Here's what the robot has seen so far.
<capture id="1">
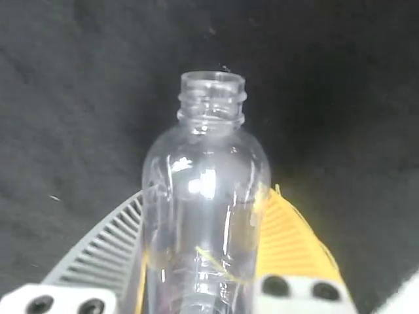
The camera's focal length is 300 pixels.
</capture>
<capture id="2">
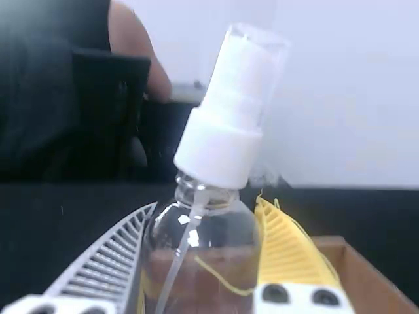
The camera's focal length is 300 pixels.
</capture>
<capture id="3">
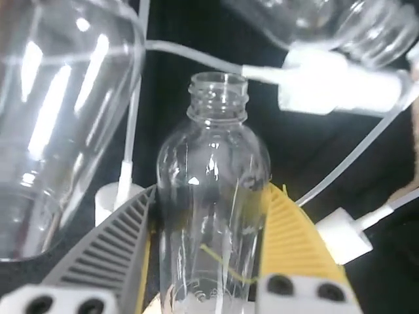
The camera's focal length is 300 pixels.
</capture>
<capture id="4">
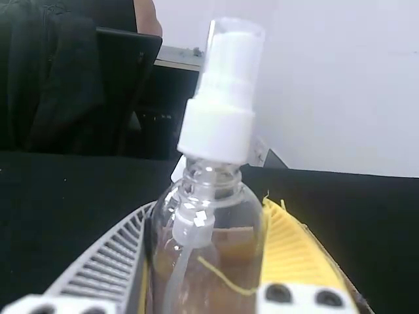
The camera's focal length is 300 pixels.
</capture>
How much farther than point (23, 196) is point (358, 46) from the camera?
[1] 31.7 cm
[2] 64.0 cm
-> [2] 64.0 cm
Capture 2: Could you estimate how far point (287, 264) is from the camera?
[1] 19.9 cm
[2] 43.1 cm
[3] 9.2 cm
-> [3] 9.2 cm
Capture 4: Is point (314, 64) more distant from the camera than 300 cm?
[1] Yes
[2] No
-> [2] No
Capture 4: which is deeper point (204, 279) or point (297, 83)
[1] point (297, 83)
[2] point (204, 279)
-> [1] point (297, 83)
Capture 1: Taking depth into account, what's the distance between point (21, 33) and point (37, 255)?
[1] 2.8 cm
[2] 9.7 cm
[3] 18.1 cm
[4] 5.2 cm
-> [2] 9.7 cm
